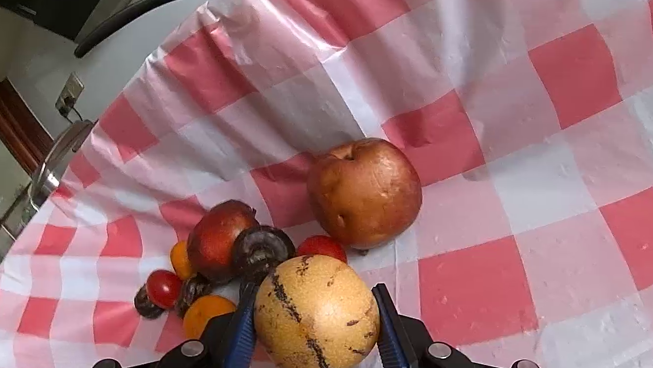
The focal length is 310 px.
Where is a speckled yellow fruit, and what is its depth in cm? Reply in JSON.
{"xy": [315, 313], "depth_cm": 9.0}
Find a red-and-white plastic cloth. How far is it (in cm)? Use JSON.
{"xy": [523, 41], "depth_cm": 11.7}
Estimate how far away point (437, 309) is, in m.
0.13
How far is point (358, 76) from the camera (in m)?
0.16
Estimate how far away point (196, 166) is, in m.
0.23
